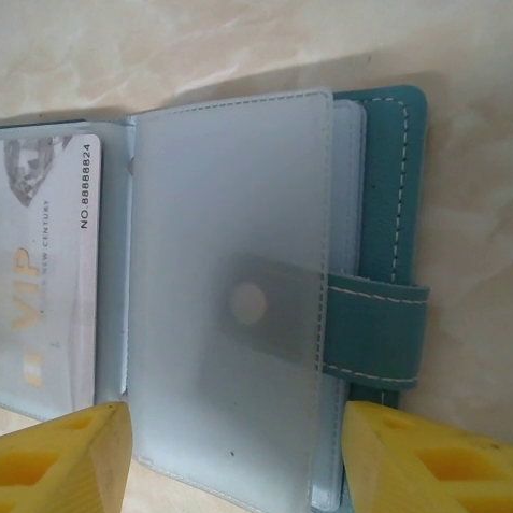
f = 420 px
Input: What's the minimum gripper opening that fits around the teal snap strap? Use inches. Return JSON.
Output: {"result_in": 0.8}
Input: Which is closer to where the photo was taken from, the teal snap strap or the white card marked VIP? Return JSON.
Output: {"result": "teal snap strap"}
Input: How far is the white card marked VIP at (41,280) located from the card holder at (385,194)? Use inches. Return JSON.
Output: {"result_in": 4.2}
